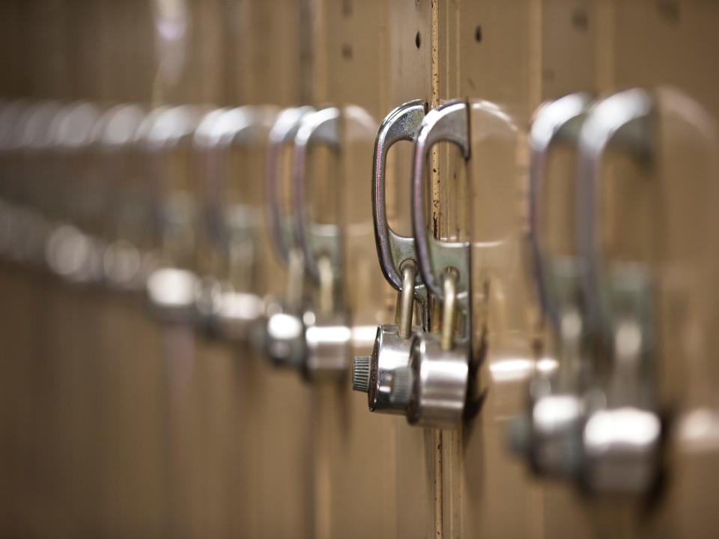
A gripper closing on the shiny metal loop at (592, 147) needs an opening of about 3.2 cm.
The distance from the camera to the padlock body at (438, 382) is 82.3 cm.
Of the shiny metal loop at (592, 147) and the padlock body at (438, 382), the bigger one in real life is the shiny metal loop.
